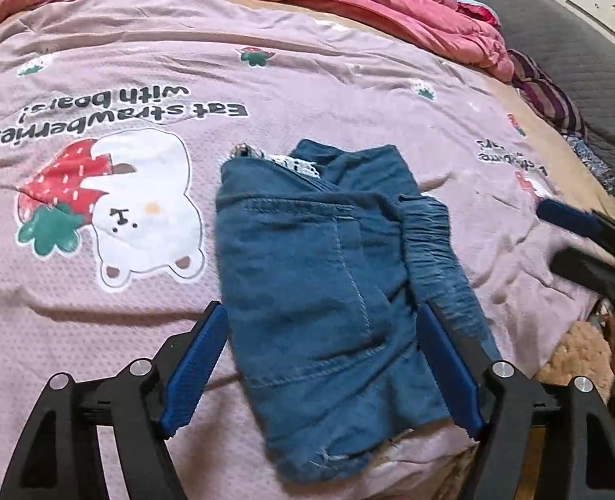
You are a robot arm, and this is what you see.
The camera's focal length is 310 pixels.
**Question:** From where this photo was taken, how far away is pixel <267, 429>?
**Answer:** It's 5.2 inches away.

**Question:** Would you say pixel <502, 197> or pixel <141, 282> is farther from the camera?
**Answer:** The farther one is pixel <502, 197>.

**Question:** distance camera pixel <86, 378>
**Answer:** Close to 4.9 inches.

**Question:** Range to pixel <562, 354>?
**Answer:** That's 10.2 inches.

